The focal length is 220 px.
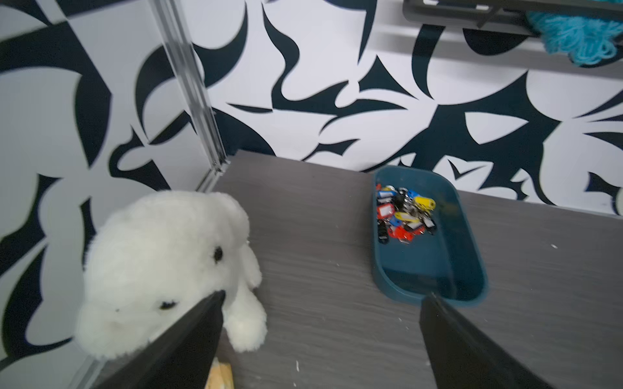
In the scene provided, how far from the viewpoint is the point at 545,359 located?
31.1 centimetres

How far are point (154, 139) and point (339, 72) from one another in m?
0.363

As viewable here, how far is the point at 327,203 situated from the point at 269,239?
14.1 cm

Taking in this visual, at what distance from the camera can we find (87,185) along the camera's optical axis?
0.300 meters

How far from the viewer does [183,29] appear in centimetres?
40.0

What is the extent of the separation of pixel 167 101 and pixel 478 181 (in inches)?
27.70

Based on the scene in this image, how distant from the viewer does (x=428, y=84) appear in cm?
41.0

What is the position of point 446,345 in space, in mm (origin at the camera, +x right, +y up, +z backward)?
(47, -52, -78)

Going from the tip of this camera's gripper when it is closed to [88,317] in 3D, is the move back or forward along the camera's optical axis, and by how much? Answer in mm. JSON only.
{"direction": "forward", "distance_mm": 69}

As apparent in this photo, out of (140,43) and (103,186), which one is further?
(140,43)

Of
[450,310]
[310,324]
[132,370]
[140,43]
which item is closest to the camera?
[132,370]

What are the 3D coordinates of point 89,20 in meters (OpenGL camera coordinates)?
(-0.288, 0.200, -0.277)

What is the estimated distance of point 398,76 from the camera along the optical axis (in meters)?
0.407

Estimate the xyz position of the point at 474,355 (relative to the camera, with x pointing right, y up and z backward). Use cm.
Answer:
(4.7, -4.7, -6.5)

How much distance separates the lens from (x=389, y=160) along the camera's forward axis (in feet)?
1.740

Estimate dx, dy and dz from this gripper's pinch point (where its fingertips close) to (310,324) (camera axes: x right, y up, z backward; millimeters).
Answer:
(-7, -136, -224)

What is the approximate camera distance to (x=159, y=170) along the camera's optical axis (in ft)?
1.372

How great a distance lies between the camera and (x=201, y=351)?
8.2cm

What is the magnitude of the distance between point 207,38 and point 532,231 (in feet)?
2.490

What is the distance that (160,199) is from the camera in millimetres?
185

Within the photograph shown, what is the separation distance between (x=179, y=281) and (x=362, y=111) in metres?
0.419

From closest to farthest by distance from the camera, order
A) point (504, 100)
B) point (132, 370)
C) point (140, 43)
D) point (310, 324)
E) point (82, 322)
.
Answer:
point (132, 370) → point (82, 322) → point (310, 324) → point (140, 43) → point (504, 100)

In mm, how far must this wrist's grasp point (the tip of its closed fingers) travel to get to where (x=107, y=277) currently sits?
158

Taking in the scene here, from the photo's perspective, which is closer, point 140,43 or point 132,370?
point 132,370

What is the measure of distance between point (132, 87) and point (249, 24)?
216mm

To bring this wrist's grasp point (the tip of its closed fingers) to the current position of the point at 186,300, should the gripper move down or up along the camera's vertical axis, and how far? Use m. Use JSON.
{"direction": "down", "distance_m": 0.036}

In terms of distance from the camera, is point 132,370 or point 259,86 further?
point 259,86
